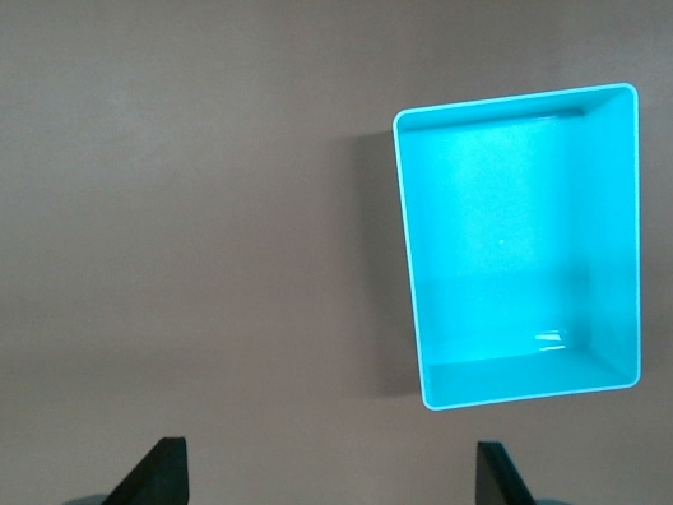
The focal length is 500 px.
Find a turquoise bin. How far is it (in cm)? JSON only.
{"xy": [520, 184], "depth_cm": 59.4}
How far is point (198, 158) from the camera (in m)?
0.591
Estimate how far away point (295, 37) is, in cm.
56.3
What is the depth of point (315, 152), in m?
0.588
